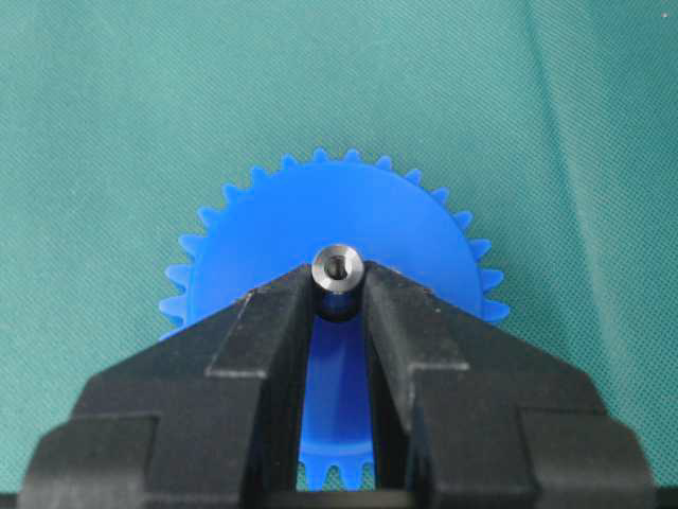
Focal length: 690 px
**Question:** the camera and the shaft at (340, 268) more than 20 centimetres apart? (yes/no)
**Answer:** no

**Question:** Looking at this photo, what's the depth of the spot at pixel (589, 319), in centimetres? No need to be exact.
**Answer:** 20 centimetres

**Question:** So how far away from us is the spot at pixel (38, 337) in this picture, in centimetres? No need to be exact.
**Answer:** 20 centimetres

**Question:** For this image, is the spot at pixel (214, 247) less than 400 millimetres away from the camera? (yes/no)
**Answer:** yes

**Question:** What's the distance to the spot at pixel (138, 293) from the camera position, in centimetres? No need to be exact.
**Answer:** 20 centimetres

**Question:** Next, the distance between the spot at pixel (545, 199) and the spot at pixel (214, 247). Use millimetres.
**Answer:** 102 millimetres

